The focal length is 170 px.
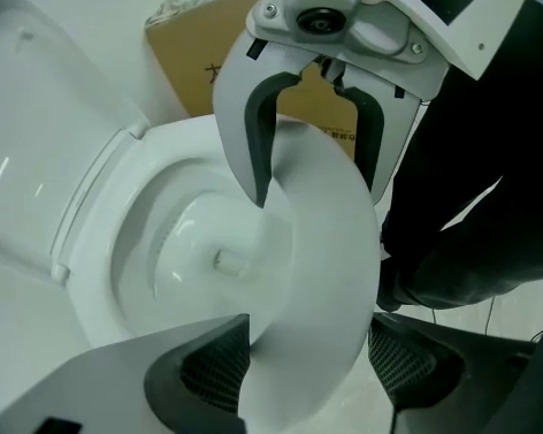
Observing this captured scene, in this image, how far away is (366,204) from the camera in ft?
0.301

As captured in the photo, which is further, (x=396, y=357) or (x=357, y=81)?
(x=357, y=81)

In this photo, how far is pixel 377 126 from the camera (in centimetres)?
8.4

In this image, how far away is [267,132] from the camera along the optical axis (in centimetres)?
11.7

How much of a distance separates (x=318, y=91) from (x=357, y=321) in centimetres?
58.3

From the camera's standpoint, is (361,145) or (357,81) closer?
(357,81)

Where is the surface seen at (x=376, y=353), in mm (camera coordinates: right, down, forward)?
(48, 66, 59)

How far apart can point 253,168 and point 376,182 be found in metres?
0.083

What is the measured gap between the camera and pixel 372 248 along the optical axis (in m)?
0.082

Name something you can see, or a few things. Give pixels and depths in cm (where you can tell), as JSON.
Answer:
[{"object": "open bowl", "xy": [189, 242]}, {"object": "white toilet lid", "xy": [314, 272], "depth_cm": 9.0}]

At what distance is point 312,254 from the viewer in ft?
0.311

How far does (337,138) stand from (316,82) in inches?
8.65

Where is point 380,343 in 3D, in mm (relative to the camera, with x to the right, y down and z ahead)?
(47, 58, 57)

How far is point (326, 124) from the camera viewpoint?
0.550 m

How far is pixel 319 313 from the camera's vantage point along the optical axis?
78 mm

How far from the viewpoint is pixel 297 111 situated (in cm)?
54.1

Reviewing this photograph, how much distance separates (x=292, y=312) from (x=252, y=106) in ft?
0.380

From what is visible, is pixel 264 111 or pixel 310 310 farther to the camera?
pixel 264 111
